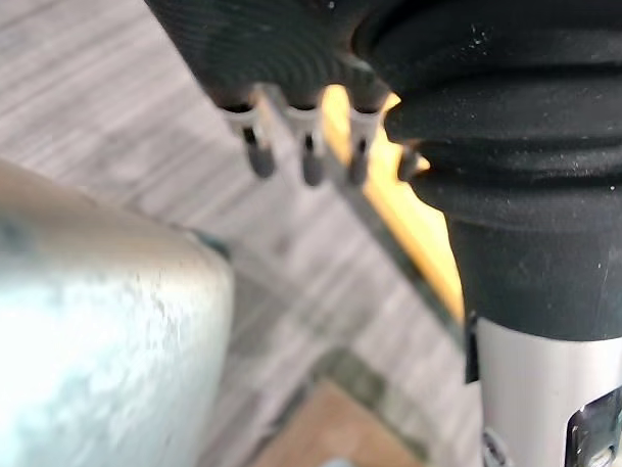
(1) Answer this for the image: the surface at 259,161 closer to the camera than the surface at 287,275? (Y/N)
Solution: Y.
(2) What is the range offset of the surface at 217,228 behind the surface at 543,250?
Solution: 45.7 cm.
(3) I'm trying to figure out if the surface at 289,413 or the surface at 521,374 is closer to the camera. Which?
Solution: The surface at 521,374.
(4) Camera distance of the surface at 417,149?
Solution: 6.0 cm.
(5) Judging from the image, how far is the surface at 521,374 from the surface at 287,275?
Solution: 48.8 cm.
